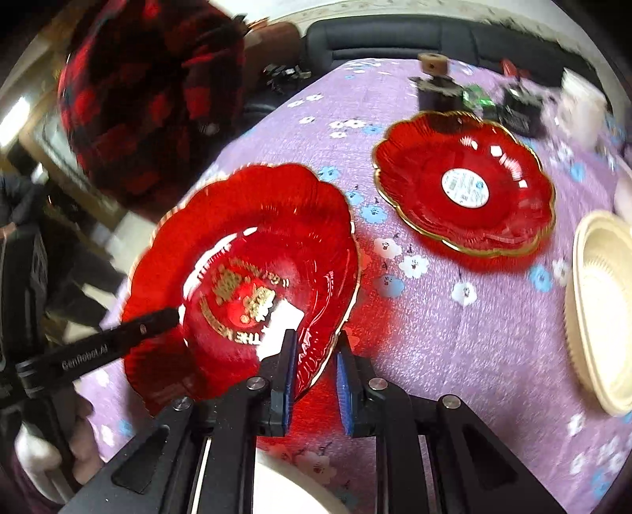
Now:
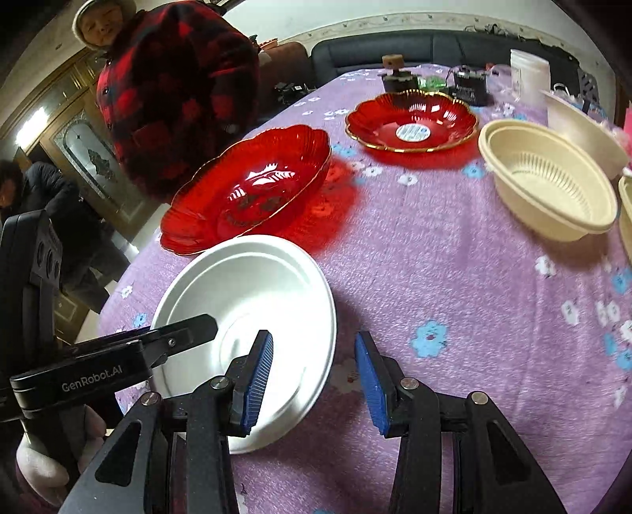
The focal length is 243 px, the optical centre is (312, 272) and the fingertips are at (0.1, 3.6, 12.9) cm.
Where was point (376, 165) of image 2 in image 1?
[418, 253]
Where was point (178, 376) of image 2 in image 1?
out of view
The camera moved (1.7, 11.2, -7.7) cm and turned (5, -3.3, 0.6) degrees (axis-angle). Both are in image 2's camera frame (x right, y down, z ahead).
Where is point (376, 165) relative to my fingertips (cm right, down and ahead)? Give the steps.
In image 1: (418, 253)
Lens distortion: too large to triangulate
Depth ≈ 23.3 cm
Right of the camera ≈ 6.8 cm
Down from the camera ≈ -11.3 cm
From the fingertips = (right, down, depth) − fingertips = (6.8, -11.3, 23.3) − (0.1, 3.6, 12.9) = (6.7, -14.9, 10.4) cm
Between the fingers? no
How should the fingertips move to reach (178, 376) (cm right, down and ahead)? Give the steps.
In image 1: out of view, so can't triangulate
Depth ≈ 13.0 cm
Right of the camera ≈ -8.7 cm
Down from the camera ≈ 6.7 cm
From the fingertips = (right, down, depth) − fingertips = (-8.7, 6.7, 13.0) − (0.1, 3.6, 12.9) = (-8.8, 3.1, 0.1) cm
Between the fingers? no
